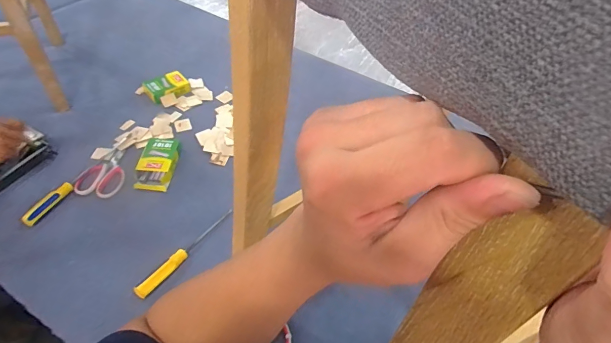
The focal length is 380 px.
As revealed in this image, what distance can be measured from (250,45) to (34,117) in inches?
40.87

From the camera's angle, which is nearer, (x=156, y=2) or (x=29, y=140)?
(x=29, y=140)

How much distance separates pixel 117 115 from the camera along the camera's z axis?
3.551 feet

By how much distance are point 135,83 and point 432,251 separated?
1.179 m

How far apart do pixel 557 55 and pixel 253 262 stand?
22.0 cm

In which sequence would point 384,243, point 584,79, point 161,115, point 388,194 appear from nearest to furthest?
point 584,79 < point 388,194 < point 384,243 < point 161,115

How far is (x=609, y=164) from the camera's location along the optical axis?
10.3cm

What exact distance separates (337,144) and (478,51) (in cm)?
6.4

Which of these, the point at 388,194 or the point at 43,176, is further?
the point at 43,176

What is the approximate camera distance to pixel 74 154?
961mm

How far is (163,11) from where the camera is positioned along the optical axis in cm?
148.5

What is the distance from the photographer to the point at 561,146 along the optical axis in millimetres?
111

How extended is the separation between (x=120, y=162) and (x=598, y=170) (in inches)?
38.76

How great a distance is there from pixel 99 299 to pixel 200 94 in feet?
2.086

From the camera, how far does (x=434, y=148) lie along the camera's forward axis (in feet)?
0.451

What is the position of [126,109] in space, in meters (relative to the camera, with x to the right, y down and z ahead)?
(-0.519, -0.180, 1.100)

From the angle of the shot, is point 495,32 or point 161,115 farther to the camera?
point 161,115

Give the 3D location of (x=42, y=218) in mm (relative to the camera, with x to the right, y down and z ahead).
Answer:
(-569, 101, 816)

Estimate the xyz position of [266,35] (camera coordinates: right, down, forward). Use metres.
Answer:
(-0.033, -0.117, 0.325)

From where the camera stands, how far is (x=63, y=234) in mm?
809

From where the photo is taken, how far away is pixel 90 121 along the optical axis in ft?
3.470

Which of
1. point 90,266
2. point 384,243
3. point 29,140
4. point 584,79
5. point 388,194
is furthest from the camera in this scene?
point 29,140

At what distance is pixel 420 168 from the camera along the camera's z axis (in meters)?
0.140
